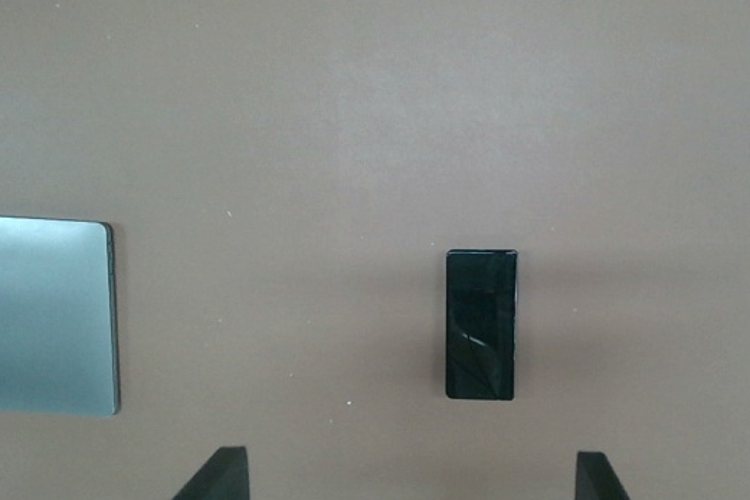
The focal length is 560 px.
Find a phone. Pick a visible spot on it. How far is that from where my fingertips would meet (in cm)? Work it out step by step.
Where the fingertips would meet: pixel (417, 464), depth ≈ 16.4 cm
Phone: pixel (52, 267), depth ≈ 58.0 cm
Ahead = object depth - fingertip depth = 58.0 - 16.4 = 41.6 cm
Right of the fingertips ≈ -41.1 cm
Down from the fingertips ≈ -5.4 cm
Total distance = sqrt(ahead^2 + right^2 + down^2) = sqrt(41.6^2 + (-41.1)^2 + (-5.4)^2) = 58.7 cm
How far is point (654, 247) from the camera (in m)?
0.562
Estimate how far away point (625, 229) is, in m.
0.560
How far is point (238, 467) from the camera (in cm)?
14.4
